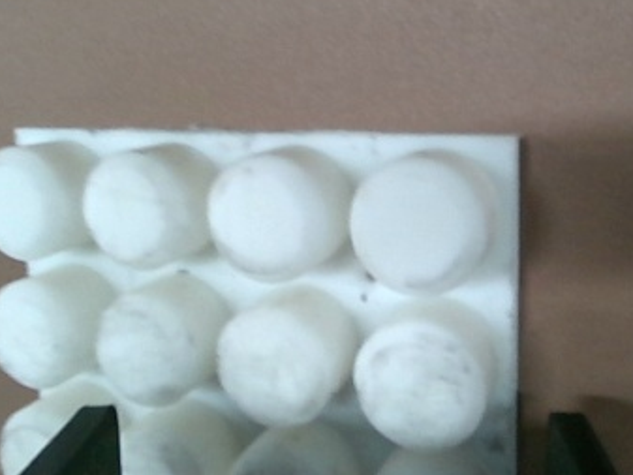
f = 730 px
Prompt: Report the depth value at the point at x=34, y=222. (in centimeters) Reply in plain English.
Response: The scene depth at the point at x=34, y=222 is 17.0 cm.

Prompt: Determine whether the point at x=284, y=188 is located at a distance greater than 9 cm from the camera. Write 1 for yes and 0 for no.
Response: 1

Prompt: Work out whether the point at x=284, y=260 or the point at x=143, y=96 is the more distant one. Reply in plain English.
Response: Looking at the point at x=284, y=260 and the point at x=143, y=96, the one further back is the point at x=143, y=96.

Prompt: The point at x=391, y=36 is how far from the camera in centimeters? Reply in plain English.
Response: The scene depth at the point at x=391, y=36 is 15.2 cm.

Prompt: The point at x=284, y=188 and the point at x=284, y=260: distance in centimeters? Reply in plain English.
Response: distance from the point at x=284, y=188 to the point at x=284, y=260 is roughly 1.5 cm

